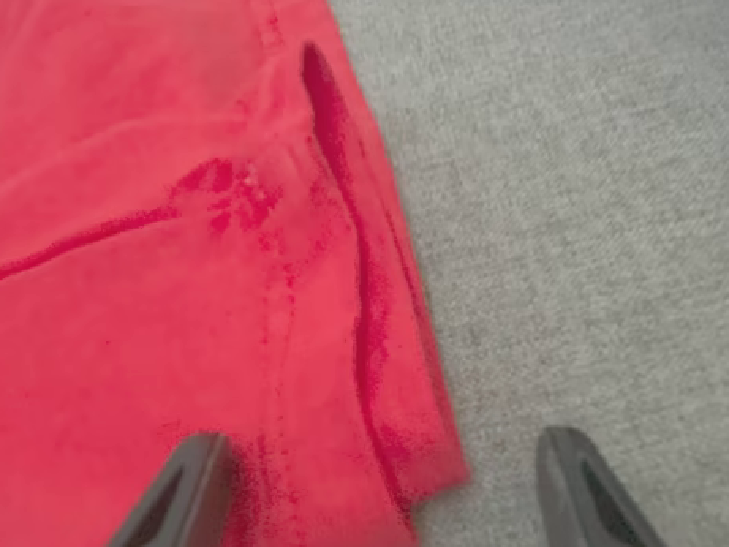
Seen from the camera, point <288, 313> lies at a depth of 11.3 centimetres.
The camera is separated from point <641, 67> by 13.1 centimetres.
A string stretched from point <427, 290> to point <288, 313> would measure 2.0 centimetres.
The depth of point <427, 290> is 11.3 centimetres.
